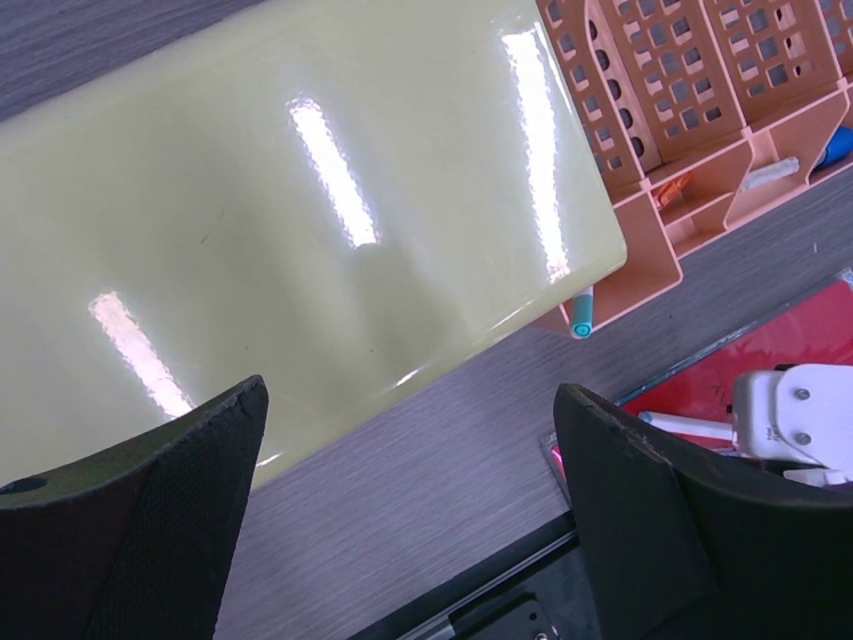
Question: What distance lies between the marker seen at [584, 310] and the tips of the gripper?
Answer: 7.8 in.

